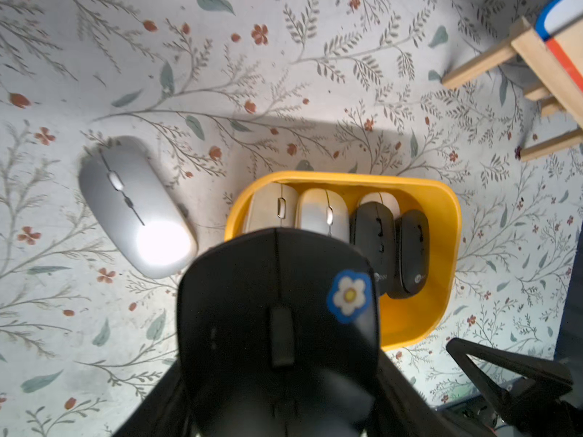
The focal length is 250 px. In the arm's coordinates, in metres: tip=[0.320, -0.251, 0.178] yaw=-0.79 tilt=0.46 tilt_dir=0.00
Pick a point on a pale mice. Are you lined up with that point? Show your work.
Pale mice: at (272, 204)
Where the gripper would land: (225, 248)
Gap right in the picture: about 0.039 m
Gap up in the picture: about 0.043 m
Picture right, in the arm's axes = (cos(yaw), sin(yaw)) = (cos(-0.79), sin(-0.79)) = (0.704, -0.710)
Picture up, in the arm's axes = (-sin(yaw), cos(yaw)) = (0.710, 0.704)
Move = gap right * picture right + gap up * picture up = 0.039 * (0.704, -0.710) + 0.043 * (0.710, 0.704) = (0.058, 0.003) m
Target = tip + move = (0.320, -0.251) + (0.058, 0.003) = (0.378, -0.248) m
Length of the move = sqrt(0.058^2 + 0.003^2) = 0.058 m
Lined up (within 0.02 m)? 0.058 >= 0.02, so no
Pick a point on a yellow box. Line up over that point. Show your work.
Yellow box: at (450, 242)
Where the gripper would land: (225, 248)
Gap right in the picture: about 0.225 m
Gap up in the picture: about 0.001 m
Picture right, in the arm's axes = (cos(yaw), sin(yaw)) = (cos(-0.79), sin(-0.79)) = (0.704, -0.710)
Picture up, in the arm's axes = (-sin(yaw), cos(yaw)) = (0.710, 0.704)
Move = gap right * picture right + gap up * picture up = 0.225 * (0.704, -0.710) + 0.001 * (0.710, 0.704) = (0.159, -0.159) m
Target = tip + move = (0.320, -0.251) + (0.159, -0.159) = (0.479, -0.410) m
Length of the move = sqrt(0.159^2 + (-0.159)^2) = 0.225 m
Already lined up (within 0.02 m)? 0.225 >= 0.02, so no
